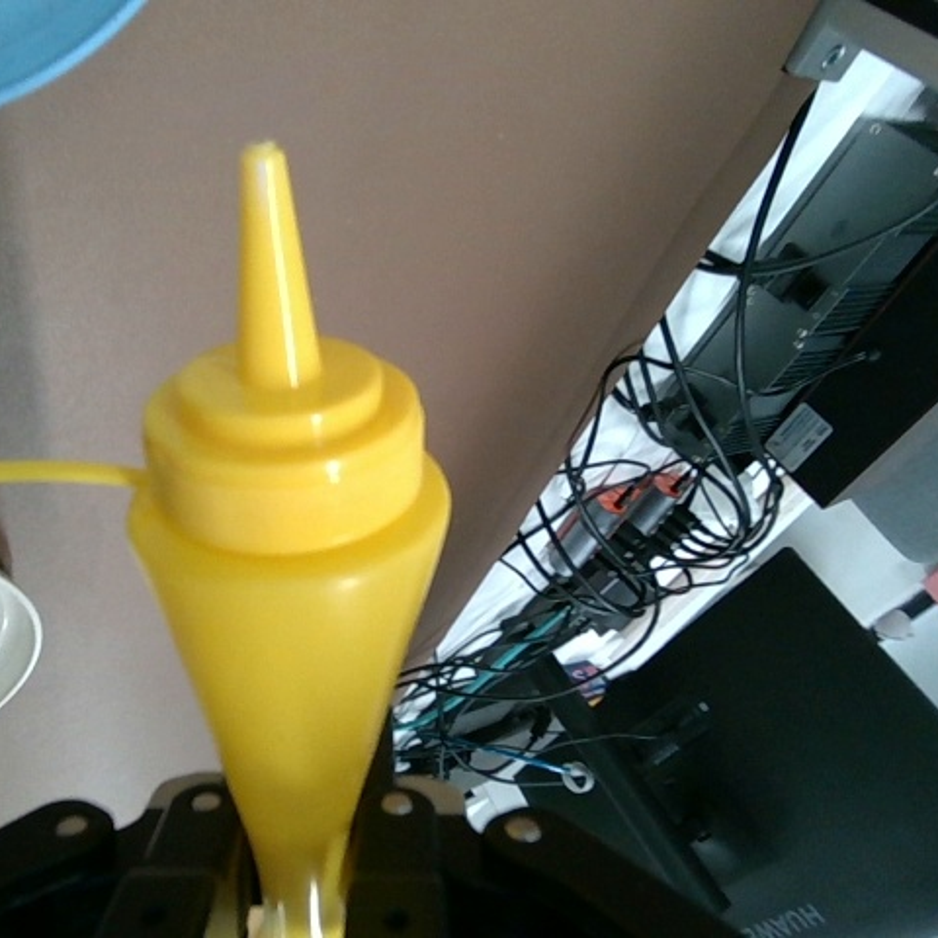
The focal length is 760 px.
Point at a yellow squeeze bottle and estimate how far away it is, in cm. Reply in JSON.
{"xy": [294, 507], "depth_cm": 8.3}
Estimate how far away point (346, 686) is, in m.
0.098
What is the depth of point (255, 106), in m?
0.246
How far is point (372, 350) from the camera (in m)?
0.367
